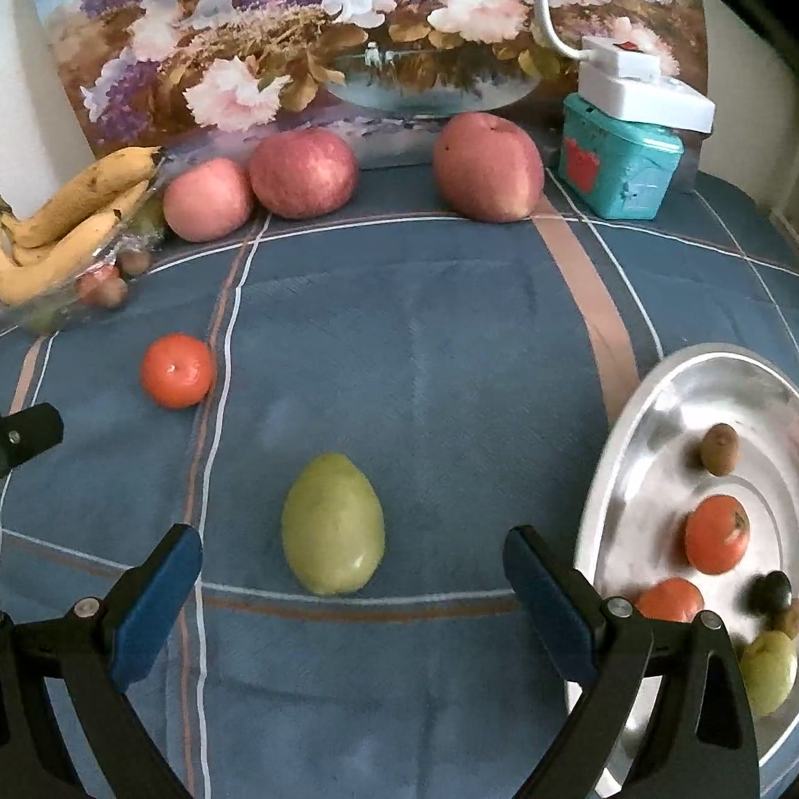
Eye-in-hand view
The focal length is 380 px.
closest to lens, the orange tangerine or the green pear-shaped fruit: the green pear-shaped fruit
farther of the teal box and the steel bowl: the teal box
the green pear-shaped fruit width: 3.6 centimetres
